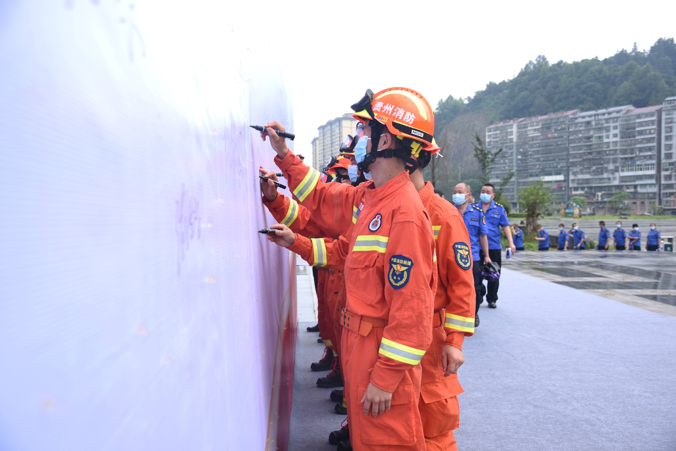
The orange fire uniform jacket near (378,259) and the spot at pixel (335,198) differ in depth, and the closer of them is the orange fire uniform jacket near (378,259).
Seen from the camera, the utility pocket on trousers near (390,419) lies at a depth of 1.93 metres.
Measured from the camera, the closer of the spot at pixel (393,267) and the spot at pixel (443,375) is the spot at pixel (393,267).
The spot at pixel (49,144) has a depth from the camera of 0.91 metres.
